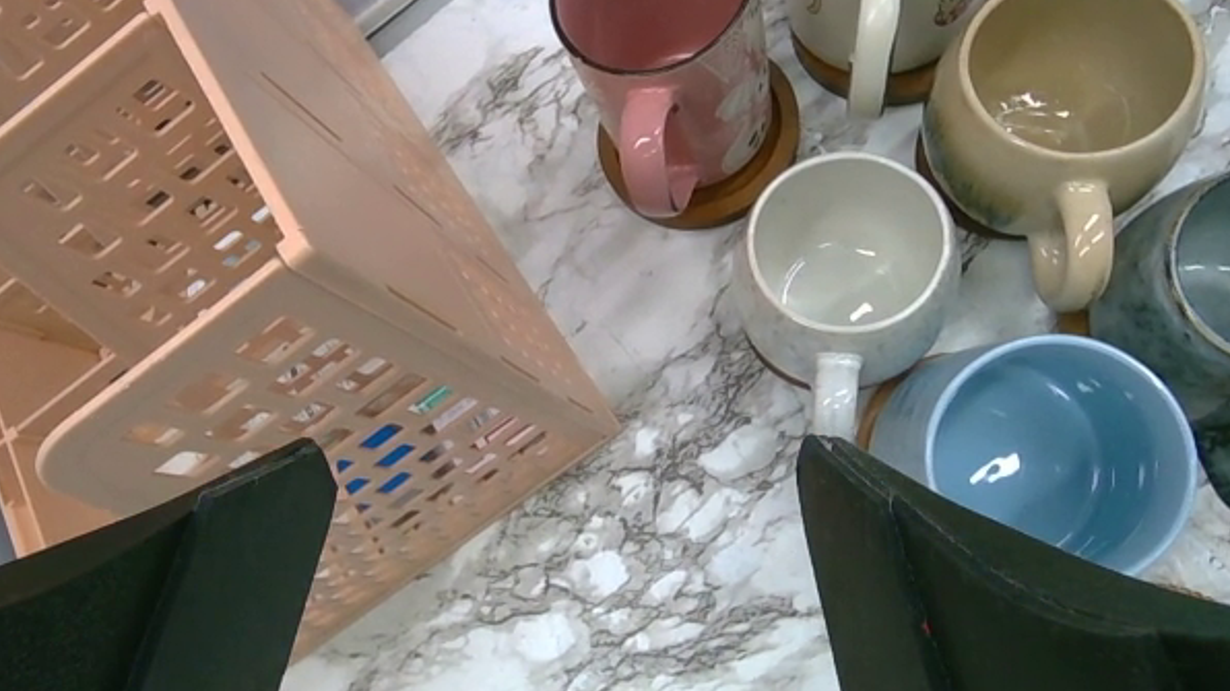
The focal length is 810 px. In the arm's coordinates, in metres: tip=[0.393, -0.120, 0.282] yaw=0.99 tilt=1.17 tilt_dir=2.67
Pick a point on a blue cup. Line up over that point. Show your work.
Blue cup: pixel (1051, 432)
Spot straight below the gripper: (724, 539)
Offset right in the image ≈ 0.149 m
Offset up in the image ≈ 0.041 m
Image right, in the arm's axes = (cos(yaw), sin(yaw)) = (cos(0.99), sin(0.99)) = (0.549, 0.836)
Image up, in the arm's axes = (-sin(yaw), cos(yaw)) = (-0.836, 0.549)
Move = offset right * image right + offset up * image up = 0.149 * (0.549, 0.836) + 0.041 * (-0.836, 0.549) = (0.048, 0.147) m
New position = tip + move = (0.393, -0.120) + (0.048, 0.147) = (0.441, 0.027) m
Length of the move = sqrt(0.048^2 + 0.147^2) = 0.155 m
Already lined up (within 0.02 m)? 0.155 >= 0.02, so no
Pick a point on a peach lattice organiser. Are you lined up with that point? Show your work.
Peach lattice organiser: pixel (162, 236)
Spot straight below the gripper: (724, 539)
Offset right in the image ≈ -0.146 m
Offset up in the image ≈ 0.082 m
Image right, in the arm's axes = (cos(yaw), sin(yaw)) = (cos(0.99), sin(0.99)) = (0.549, 0.836)
Image up, in the arm's axes = (-sin(yaw), cos(yaw)) = (-0.836, 0.549)
Move = offset right * image right + offset up * image up = -0.146 * (0.549, 0.836) + 0.082 * (-0.836, 0.549) = (-0.149, -0.077) m
New position = tip + move = (0.393, -0.120) + (-0.149, -0.077) = (0.244, -0.197) m
Length of the move = sqrt((-0.149)^2 + (-0.077)^2) = 0.168 m
Lined up (within 0.02 m)? 0.168 >= 0.02, so no
